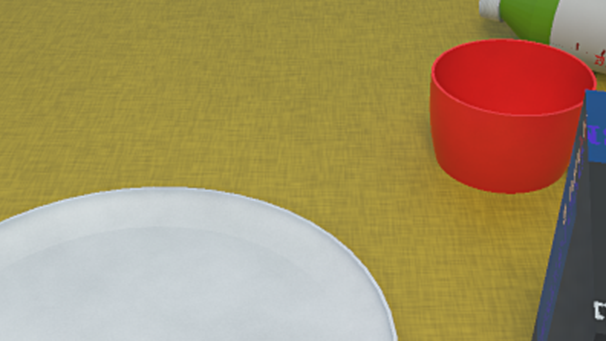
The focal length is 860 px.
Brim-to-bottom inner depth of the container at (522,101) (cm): 5
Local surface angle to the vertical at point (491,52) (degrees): 1
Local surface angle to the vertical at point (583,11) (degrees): 30
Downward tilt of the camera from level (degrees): 34
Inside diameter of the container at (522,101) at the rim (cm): 8
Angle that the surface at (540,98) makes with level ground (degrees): 82
